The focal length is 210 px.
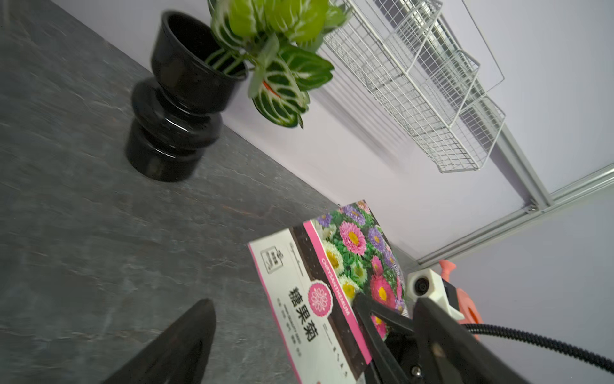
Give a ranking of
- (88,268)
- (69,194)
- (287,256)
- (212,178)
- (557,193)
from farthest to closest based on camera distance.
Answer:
(557,193)
(212,178)
(69,194)
(88,268)
(287,256)

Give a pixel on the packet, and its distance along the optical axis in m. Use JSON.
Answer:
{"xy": [332, 282], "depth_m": 0.168}

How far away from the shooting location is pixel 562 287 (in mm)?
536

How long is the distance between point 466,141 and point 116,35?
0.756m

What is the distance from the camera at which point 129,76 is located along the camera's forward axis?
0.374m

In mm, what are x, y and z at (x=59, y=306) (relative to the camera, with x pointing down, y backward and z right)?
(94, -185, -216)

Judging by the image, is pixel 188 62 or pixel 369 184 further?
pixel 369 184

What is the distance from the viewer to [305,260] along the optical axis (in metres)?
0.166

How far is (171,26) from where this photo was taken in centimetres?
22.3

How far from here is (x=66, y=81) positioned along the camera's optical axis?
0.295 m

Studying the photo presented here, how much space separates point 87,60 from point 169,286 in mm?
358

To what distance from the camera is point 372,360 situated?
0.501ft

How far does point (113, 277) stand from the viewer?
21.8 cm

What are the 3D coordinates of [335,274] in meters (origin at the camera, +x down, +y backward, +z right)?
(0.064, -0.174, 0.021)

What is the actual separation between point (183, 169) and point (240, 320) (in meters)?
0.208

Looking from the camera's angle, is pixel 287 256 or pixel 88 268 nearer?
pixel 287 256

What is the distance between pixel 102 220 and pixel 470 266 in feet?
2.988

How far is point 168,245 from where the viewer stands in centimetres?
26.7
